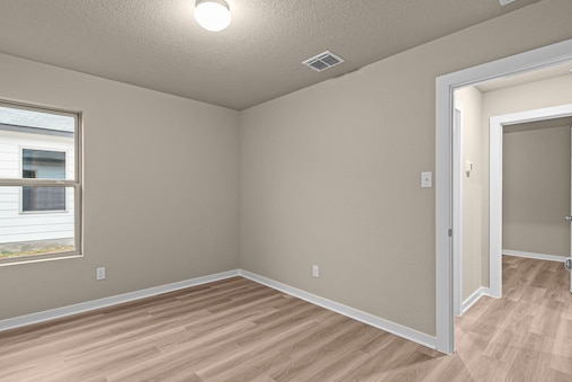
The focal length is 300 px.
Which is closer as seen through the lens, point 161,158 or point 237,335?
point 237,335

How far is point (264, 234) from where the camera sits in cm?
430

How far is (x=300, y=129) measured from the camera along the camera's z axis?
12.5 feet

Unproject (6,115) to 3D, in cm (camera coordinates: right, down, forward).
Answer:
(-276, -74, 283)

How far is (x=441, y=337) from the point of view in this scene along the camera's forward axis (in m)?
2.50

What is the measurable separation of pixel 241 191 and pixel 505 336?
354 cm

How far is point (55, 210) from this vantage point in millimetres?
3104

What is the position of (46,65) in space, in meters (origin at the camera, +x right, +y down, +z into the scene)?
(-2.42, -1.26, 2.93)

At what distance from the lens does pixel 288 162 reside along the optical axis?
3944 mm

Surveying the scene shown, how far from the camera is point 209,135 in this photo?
4336 mm

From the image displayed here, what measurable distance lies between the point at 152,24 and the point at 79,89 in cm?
150

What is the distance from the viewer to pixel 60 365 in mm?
2152

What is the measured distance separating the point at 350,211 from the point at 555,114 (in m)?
2.56

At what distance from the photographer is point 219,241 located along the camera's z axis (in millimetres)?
4431

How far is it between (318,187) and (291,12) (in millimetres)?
1896

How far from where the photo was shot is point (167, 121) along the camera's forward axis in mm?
3869

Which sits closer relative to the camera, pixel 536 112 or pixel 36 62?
pixel 36 62

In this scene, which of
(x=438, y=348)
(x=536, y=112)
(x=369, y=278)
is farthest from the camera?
(x=536, y=112)

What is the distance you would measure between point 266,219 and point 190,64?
221 cm

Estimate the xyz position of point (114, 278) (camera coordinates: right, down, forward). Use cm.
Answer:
(-200, 102, 338)

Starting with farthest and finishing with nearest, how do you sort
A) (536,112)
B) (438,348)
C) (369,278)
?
(536,112), (369,278), (438,348)

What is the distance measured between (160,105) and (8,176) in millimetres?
1762

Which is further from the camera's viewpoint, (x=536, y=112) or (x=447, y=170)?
(x=536, y=112)
